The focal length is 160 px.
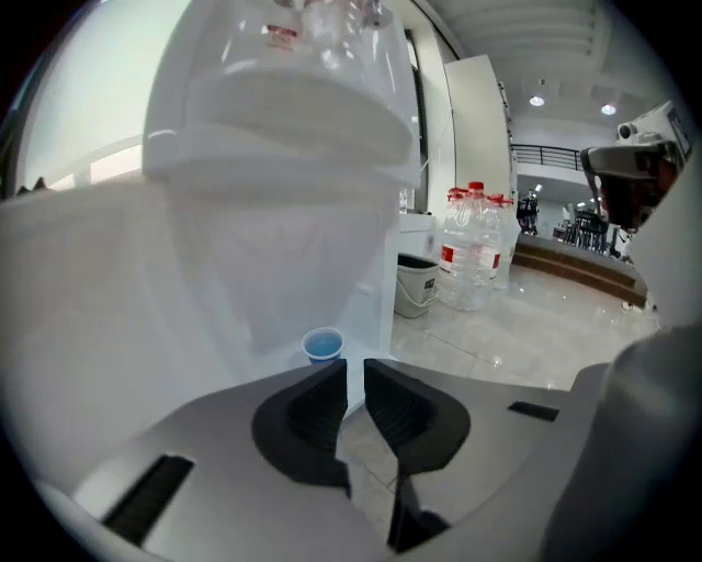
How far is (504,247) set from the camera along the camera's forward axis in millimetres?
536

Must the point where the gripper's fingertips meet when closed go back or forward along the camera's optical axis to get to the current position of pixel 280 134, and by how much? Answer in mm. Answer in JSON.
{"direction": "back", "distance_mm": 26}

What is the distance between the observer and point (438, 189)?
47.23 inches

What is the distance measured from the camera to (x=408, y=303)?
545 millimetres

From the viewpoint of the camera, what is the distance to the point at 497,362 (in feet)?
1.13

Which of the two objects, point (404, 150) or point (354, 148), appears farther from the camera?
point (404, 150)

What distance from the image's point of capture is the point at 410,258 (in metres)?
0.66

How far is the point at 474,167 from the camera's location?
0.94m

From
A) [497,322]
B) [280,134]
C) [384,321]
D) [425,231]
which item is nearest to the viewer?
[280,134]

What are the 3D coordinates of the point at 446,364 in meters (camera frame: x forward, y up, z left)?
(0.369, -0.221, -0.244)

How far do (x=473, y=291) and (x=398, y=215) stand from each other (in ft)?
1.81

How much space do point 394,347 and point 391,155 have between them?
442 mm

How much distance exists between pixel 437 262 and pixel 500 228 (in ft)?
0.96

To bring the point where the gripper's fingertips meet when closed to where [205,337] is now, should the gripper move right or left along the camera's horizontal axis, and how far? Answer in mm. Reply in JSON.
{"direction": "left", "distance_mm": 149}

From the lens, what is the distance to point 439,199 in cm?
122.4

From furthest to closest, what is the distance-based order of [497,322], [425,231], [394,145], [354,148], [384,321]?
[425,231] > [497,322] > [384,321] > [394,145] > [354,148]

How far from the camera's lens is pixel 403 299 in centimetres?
55.0

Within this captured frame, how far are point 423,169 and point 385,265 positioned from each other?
146.2 cm

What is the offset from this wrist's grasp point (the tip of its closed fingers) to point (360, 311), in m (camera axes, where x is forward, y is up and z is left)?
(0.228, -0.011, -0.007)

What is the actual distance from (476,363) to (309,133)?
555mm

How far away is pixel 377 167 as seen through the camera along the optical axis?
0.15 metres

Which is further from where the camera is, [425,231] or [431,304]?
[425,231]

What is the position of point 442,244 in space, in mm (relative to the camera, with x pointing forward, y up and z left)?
(638, 150, -376)

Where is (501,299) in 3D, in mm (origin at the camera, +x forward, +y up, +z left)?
(672, -98, -756)

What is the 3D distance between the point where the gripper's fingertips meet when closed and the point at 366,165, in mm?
166

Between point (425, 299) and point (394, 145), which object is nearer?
point (394, 145)

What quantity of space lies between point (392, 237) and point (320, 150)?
180 mm
